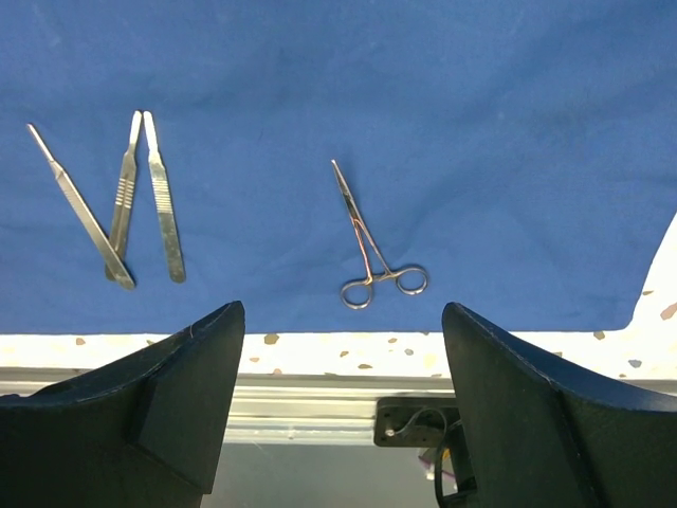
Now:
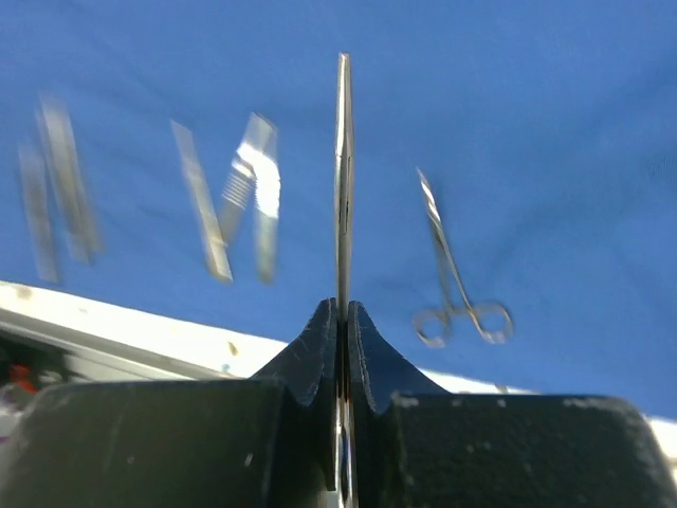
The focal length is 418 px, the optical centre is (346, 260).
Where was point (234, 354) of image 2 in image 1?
hidden
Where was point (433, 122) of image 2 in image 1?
[334, 101]
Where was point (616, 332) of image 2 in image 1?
[516, 273]
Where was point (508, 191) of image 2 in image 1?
[416, 163]
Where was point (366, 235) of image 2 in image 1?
[280, 221]
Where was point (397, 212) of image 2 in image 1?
[308, 195]
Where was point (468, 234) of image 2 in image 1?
[382, 208]
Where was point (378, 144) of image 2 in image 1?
[278, 128]
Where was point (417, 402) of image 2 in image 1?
on the gripper
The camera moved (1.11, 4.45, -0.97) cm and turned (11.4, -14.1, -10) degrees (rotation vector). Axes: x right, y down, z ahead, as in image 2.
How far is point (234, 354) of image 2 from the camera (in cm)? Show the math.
Match in image 1: hidden, so can't triangulate
Estimated depth ≈ 37.5 cm
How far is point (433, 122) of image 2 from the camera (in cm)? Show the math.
Match in image 1: (334, 101)
Lens distortion: small
Without the rotation = (334, 101) rotated by (-11.4, 14.1, 10) degrees = (456, 197)
Disparity in y = 197 − 122 = 75 px
Pixels from centre = 197 − 260 = -63 px
Depth = (focal length × move down − pixels from centre × move ahead) ÷ disparity = (418 × 4.45 − (-63) × (-0.97)) ÷ 75 = (1860.1 − 61.11) ÷ 75 = 1798.99 ÷ 75 = 24.0 cm
